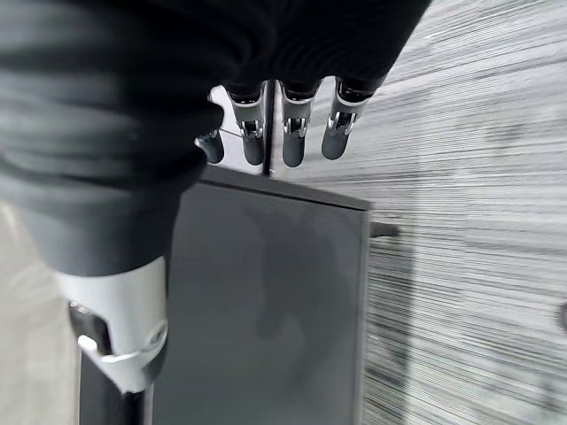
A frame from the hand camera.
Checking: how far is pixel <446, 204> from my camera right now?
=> 58.2cm
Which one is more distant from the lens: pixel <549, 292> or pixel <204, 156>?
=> Pixel <549, 292>
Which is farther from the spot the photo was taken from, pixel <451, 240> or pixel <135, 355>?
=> Pixel <451, 240>
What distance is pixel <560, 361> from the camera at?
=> 45.6cm
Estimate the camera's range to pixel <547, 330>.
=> 46.9cm
